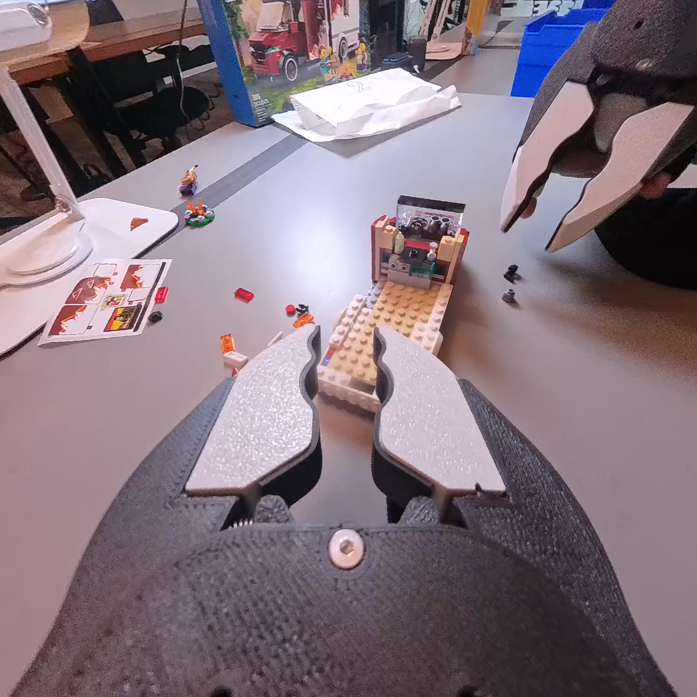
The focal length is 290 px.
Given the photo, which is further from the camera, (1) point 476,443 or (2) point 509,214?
(2) point 509,214

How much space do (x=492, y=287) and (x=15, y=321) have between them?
1.320 feet

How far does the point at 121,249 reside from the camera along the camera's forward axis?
303 mm

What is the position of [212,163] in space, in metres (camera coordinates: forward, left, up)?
(0.428, 0.198, 0.270)

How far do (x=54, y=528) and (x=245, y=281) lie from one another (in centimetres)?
20.3

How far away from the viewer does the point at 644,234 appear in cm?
24.3

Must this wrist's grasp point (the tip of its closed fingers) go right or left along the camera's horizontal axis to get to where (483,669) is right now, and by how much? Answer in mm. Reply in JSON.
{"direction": "right", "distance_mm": 18}

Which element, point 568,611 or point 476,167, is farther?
point 476,167

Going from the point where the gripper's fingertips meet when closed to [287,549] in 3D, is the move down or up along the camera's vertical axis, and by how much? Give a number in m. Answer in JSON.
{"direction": "down", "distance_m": 0.043}

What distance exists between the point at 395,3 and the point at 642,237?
12.668 ft

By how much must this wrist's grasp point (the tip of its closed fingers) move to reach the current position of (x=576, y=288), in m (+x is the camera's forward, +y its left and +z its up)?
(0.090, -0.183, 0.039)

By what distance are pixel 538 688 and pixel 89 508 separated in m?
0.213

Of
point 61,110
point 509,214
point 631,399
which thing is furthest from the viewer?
point 61,110

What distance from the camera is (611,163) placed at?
0.182 m

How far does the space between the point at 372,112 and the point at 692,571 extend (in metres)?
0.550

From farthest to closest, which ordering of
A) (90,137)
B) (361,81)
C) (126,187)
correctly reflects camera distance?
(90,137)
(361,81)
(126,187)

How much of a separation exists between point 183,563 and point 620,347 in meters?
0.265

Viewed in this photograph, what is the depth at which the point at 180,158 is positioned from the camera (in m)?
0.447

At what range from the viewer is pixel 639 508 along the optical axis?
5.71 inches

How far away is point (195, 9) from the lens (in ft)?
5.352

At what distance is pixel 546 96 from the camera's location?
0.651 feet

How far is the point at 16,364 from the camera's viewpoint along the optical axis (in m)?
0.226

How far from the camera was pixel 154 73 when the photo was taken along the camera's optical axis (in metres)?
1.559

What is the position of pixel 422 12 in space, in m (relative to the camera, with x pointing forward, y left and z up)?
(3.233, -0.817, 3.715)

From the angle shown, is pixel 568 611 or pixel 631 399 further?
pixel 631 399

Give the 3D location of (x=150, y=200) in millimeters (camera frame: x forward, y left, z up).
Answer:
(371, 251, 187)

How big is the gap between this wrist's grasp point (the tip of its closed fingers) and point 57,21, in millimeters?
359
